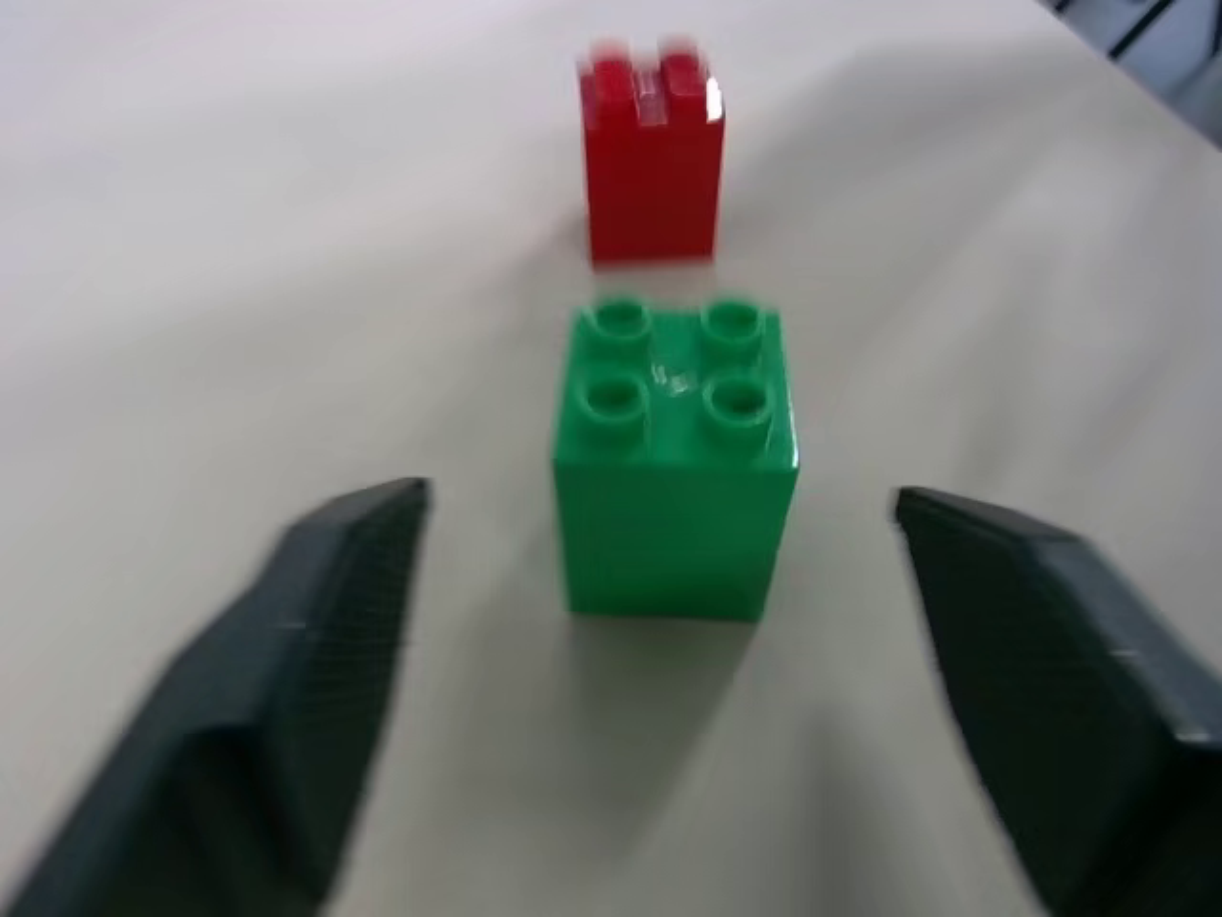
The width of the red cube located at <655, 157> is 3.1 cm.
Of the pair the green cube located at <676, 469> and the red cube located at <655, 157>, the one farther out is the red cube.
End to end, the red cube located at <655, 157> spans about 4.7 cm.
